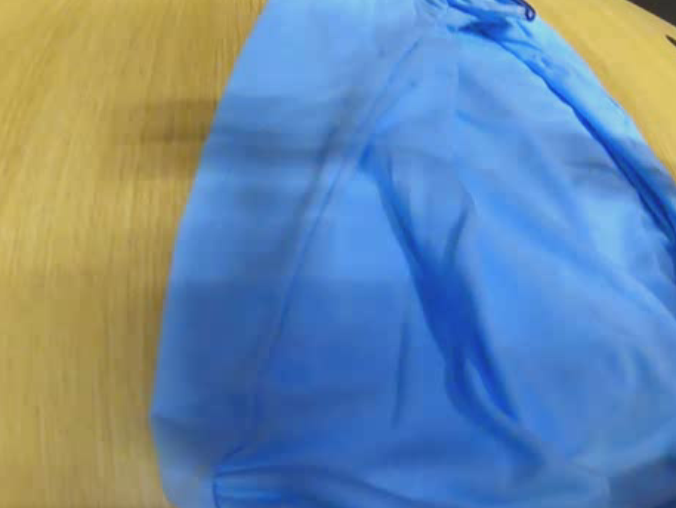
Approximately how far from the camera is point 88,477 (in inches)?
4.36

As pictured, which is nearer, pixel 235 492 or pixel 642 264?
pixel 235 492

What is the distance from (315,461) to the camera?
126 millimetres

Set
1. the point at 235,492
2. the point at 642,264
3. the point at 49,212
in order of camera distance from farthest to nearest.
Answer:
the point at 642,264 → the point at 49,212 → the point at 235,492

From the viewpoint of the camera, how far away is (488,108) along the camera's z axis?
0.229 metres

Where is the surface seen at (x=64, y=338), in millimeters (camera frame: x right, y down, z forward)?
(-86, 26, 129)

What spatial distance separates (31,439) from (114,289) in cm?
6.1

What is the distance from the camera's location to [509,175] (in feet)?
0.679

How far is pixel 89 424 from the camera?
0.119 m

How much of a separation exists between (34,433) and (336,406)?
0.096m

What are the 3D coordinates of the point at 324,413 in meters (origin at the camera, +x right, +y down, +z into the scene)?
(-0.003, 0.054, 0.135)

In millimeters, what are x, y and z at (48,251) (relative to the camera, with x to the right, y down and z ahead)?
(-98, -6, 141)

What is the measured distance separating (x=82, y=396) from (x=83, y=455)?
21 mm

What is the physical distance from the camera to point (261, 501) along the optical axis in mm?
118

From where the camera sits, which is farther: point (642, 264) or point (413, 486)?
point (642, 264)

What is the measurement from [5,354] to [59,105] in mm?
123

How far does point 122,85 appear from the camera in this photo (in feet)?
0.607

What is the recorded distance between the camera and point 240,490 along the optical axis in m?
0.118

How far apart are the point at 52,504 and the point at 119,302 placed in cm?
7.6

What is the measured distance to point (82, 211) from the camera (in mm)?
151

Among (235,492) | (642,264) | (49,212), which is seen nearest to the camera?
(235,492)
